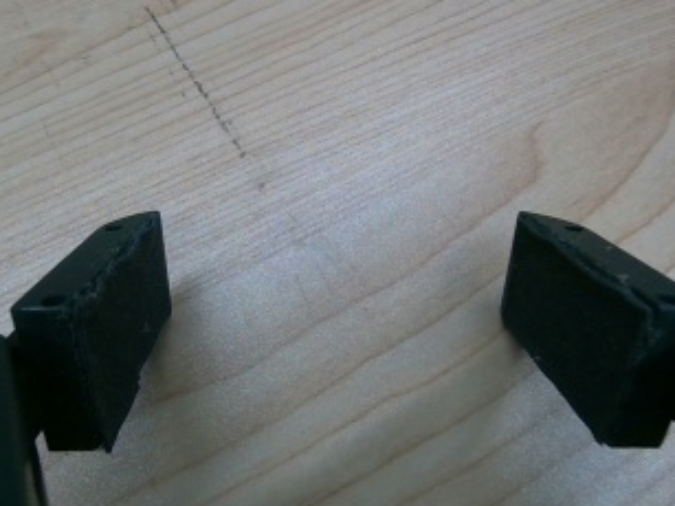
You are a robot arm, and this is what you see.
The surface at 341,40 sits 141mm from the camera.
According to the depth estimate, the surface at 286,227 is 114mm from the camera.
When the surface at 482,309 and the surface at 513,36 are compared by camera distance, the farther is the surface at 513,36.
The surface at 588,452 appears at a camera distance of 98mm.
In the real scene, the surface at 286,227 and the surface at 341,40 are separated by 64mm, point to point.
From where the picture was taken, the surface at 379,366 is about 102mm away.
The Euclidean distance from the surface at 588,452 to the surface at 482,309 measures 34mm.
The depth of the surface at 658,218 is 123mm.
